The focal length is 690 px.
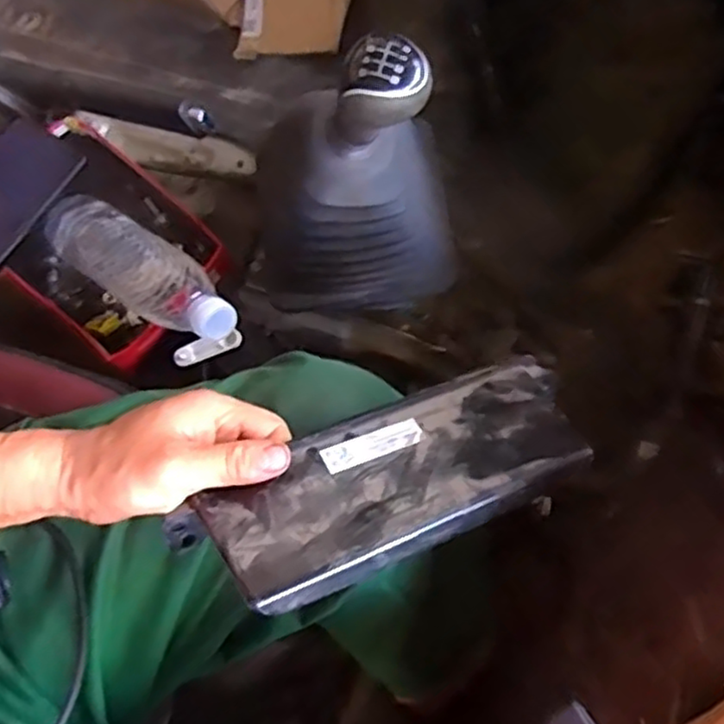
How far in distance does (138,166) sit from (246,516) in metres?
0.443

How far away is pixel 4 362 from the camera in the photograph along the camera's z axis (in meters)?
0.570

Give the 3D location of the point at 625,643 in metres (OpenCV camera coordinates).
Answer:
(0.307, 0.328, 0.776)

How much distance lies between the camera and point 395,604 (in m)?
0.547

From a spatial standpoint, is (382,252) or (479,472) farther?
(382,252)

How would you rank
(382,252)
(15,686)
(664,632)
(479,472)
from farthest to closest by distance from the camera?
(664,632)
(382,252)
(15,686)
(479,472)

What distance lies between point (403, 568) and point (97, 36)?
0.682 meters

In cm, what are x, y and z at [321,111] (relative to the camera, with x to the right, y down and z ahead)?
(-2.6, -17.0, 47.0)

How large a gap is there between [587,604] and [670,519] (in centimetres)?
14.5

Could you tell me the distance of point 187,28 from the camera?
2.613 ft

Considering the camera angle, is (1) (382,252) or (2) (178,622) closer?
(2) (178,622)

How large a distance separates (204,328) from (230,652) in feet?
0.800

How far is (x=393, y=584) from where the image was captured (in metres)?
0.520

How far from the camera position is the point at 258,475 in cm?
38.0

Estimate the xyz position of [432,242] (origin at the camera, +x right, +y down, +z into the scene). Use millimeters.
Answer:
(57, -94, 538)

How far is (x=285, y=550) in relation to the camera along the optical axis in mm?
350

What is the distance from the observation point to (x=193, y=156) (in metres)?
0.702

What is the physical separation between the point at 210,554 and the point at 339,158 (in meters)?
0.270

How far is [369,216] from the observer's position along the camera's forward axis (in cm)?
49.4

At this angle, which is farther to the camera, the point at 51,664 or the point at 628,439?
the point at 628,439

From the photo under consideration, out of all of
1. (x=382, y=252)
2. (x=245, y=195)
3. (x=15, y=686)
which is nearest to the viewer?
(x=15, y=686)

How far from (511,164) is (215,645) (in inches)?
27.19

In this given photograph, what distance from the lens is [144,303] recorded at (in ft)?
1.931
